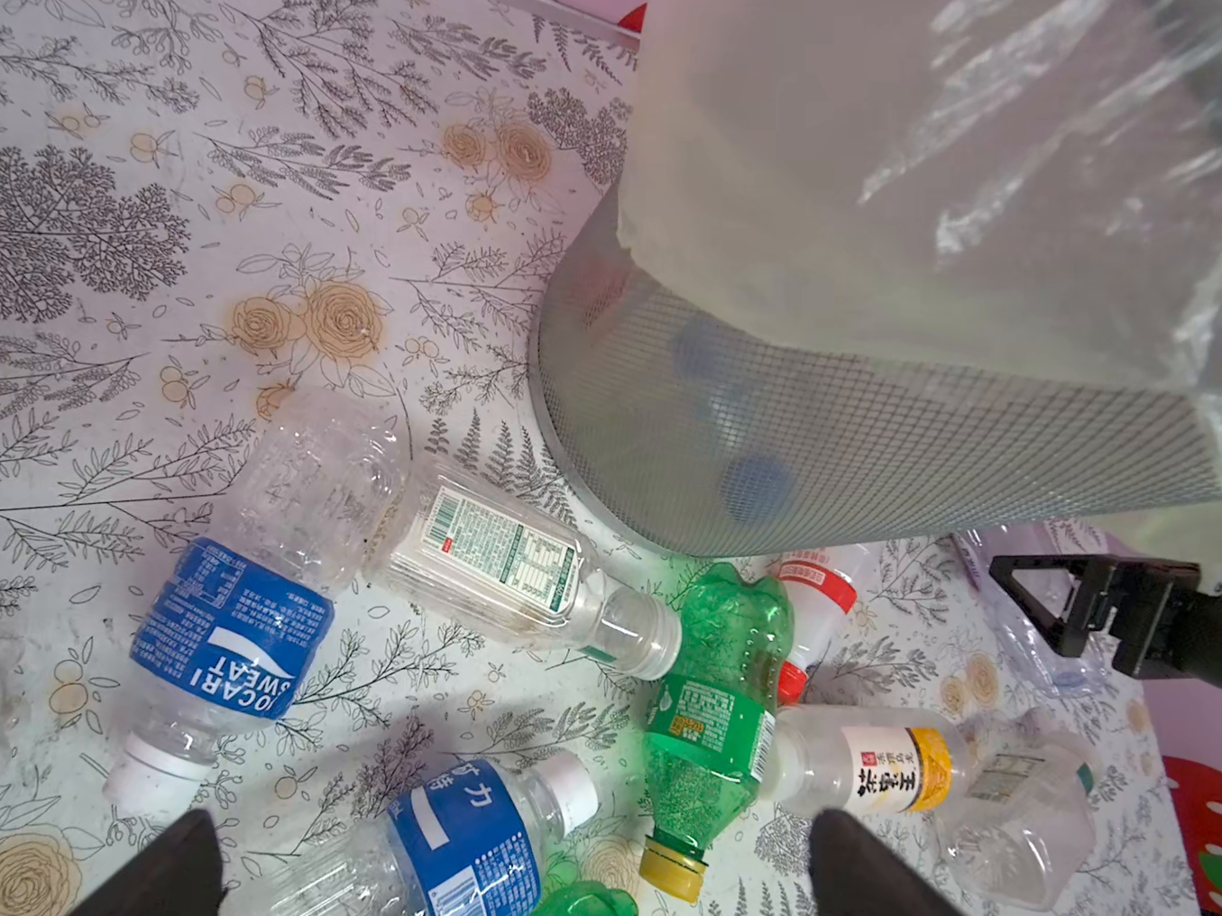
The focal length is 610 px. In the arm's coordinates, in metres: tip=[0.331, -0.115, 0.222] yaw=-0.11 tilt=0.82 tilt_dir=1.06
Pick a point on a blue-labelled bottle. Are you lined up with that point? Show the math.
Blue-labelled bottle: pixel (242, 614)
Where the gripper would land if lowered straight down: (338, 737)
Offset right in the picture ≈ -0.045 m
Offset up in the picture ≈ 0.045 m
Picture right, in the arm's axes = (cos(yaw), sin(yaw)) = (cos(-0.11), sin(-0.11)) = (0.994, -0.110)
Picture up, in the arm's axes = (-sin(yaw), cos(yaw)) = (0.110, 0.994)
Move = offset right · picture right + offset up · picture up = -0.045 · (0.994, -0.110) + 0.045 · (0.110, 0.994) = (-0.040, 0.050) m
Target = tip + move = (0.331, -0.115) + (-0.040, 0.050) = (0.291, -0.065) m
Distance to move = √((-0.040)² + 0.050²) = 0.064 m
Lined up (within 0.02 m)? 0.064 ≥ 0.02, so no
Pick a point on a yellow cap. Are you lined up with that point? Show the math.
Yellow cap: pixel (668, 869)
Where the gripper would land if lowered straight down: (338, 737)
Offset right in the picture ≈ 0.159 m
Offset up in the picture ≈ -0.062 m
Picture right, in the arm's axes = (cos(yaw), sin(yaw)) = (cos(-0.11), sin(-0.11)) = (0.994, -0.110)
Picture up, in the arm's axes = (-sin(yaw), cos(yaw)) = (0.110, 0.994)
Move = offset right · picture right + offset up · picture up = 0.159 · (0.994, -0.110) + (-0.062) · (0.110, 0.994) = (0.151, -0.079) m
Target = tip + move = (0.331, -0.115) + (0.151, -0.079) = (0.482, -0.194) m
Distance to move = √(0.151² + (-0.079)²) = 0.170 m
Lined up (within 0.02 m)? 0.170 ≥ 0.02, so no
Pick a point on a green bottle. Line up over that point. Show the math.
Green bottle: pixel (711, 723)
Where the gripper would land if lowered straight down: (338, 737)
Offset right in the picture ≈ 0.176 m
Offset up in the picture ≈ 0.002 m
Picture right, in the arm's axes = (cos(yaw), sin(yaw)) = (cos(-0.11), sin(-0.11)) = (0.994, -0.110)
Picture up, in the arm's axes = (-sin(yaw), cos(yaw)) = (0.110, 0.994)
Move = offset right · picture right + offset up · picture up = 0.176 · (0.994, -0.110) + 0.002 · (0.110, 0.994) = (0.175, -0.017) m
Target = tip + move = (0.331, -0.115) + (0.175, -0.017) = (0.506, -0.132) m
Distance to move = √(0.175² + (-0.017)²) = 0.176 m
Lined up before moving (within 0.02 m)? 0.176 ≥ 0.02, so no
